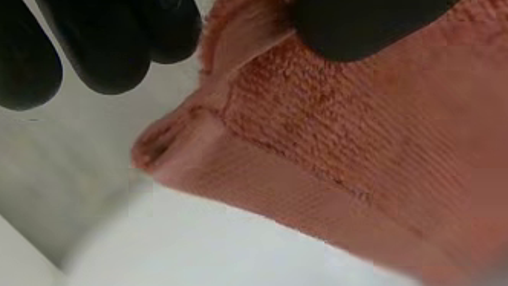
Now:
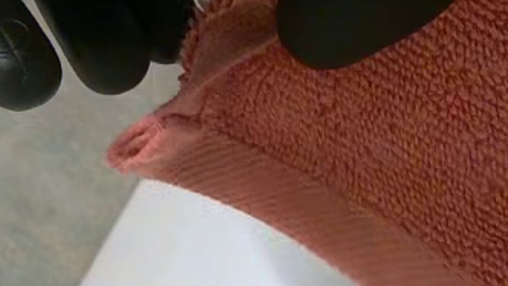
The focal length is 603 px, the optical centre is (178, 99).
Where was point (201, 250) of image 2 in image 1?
[211, 222]
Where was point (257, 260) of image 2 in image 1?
[252, 234]
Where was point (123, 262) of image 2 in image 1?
[142, 220]
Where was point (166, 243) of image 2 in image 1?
[183, 214]
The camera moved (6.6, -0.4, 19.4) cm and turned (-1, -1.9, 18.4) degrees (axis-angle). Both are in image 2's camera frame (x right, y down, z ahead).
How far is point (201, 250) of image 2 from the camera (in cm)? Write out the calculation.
Match in image 1: (211, 222)
Lens distortion: small
Corrected for the turn = (211, 222) rotated by (1, 1.9, -18.4) degrees = (266, 192)
Disparity in x = 266 - 201 = 65 px
Pixels from centre = 266 - 178 = 88 px
Depth = (focal length * move right - pixels from centre * move ahead) / disparity = (603 * 6.6 - 88 * 19.4) / 65 = (3979.8 - 1707.2) / 65 = 2272.6 / 65 = 35.0 cm
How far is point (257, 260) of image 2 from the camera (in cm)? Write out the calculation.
Match in image 1: (252, 234)
Lens distortion: small
Corrected for the turn = (252, 234) rotated by (1, 1.9, -18.4) degrees = (309, 190)
Disparity in y = 190 - 260 = -70 px
Pixels from centre = 190 - 99 = 91 px
Depth = (focal length * move down - pixels from centre * move ahead) / disparity = (603 * (-0.4) - 91 * 19.4) / (-70) = (-241.2 - 1765.4) / (-70) = -2006.6 / (-70) = 28.7 cm
